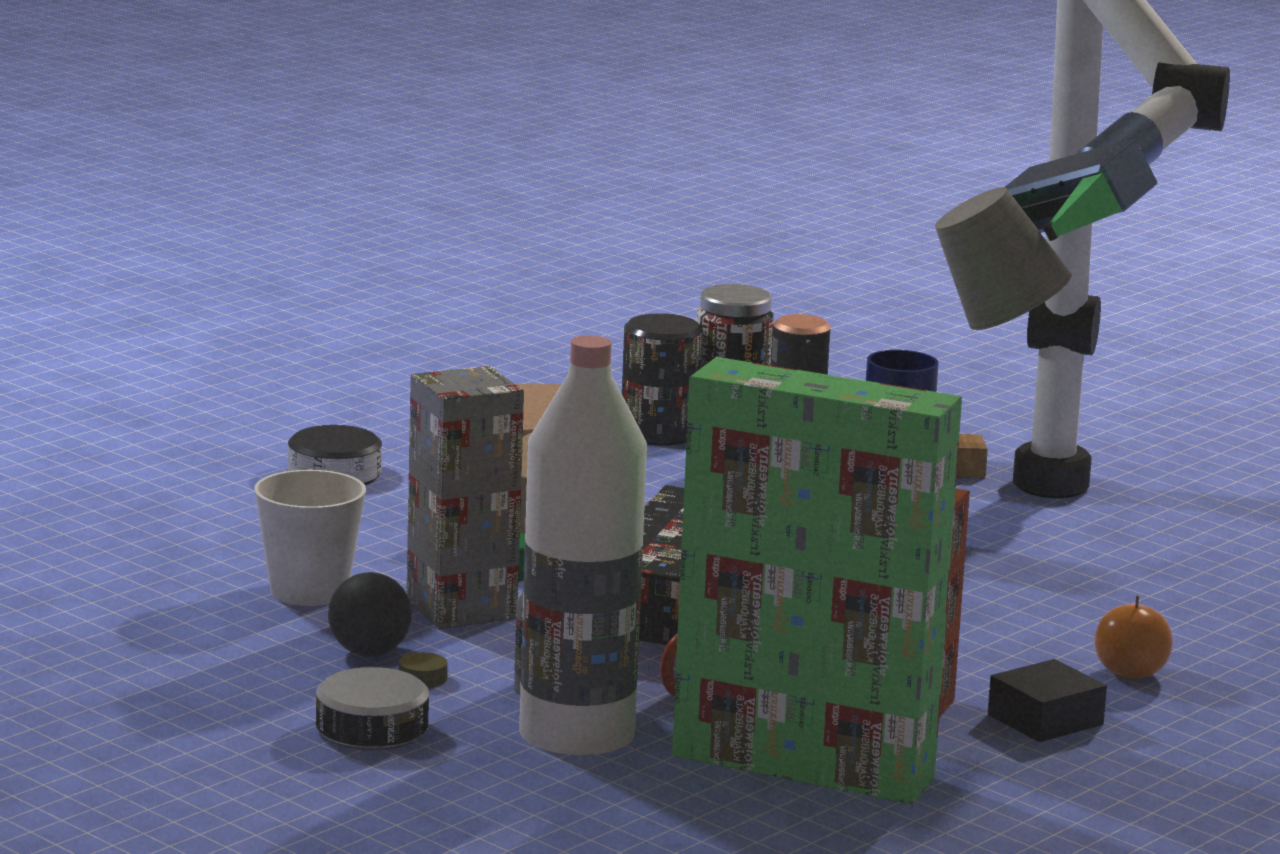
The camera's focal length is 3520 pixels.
Q: Judging from the image, how far is the ball near column 370, row 614 from point column 1027, row 685 (m)? Digits only.
A: 0.52
Q: How far does the box near column 464, row 495 lie from the point of view of this shot (m)? Digits only.
A: 2.83
Q: Report the depth value at point column 697, row 614. Answer in m. Digits only.
A: 2.60
Q: Point column 1011, row 58 from the cup near column 309, row 532, distance (m)? Digits only.
A: 2.30
